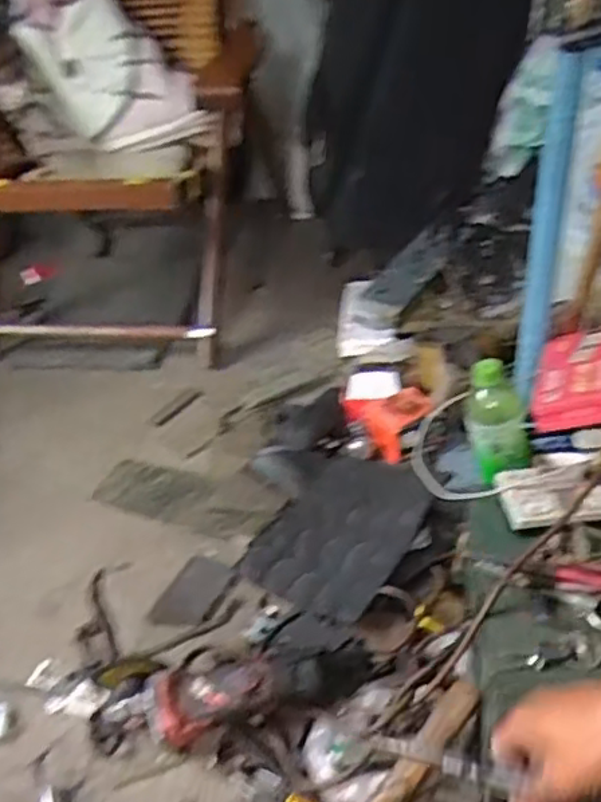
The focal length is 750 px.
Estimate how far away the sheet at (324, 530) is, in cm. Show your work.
Edges: (402, 465), (295, 610)
True size ≈ 23.7 cm
Size in pixels = √((402 - 295)² + (610 - 465)²) = 180 px
Depth = focal length · true size / size in pixels = 750 · 23.7 / 180 = 98.8 cm
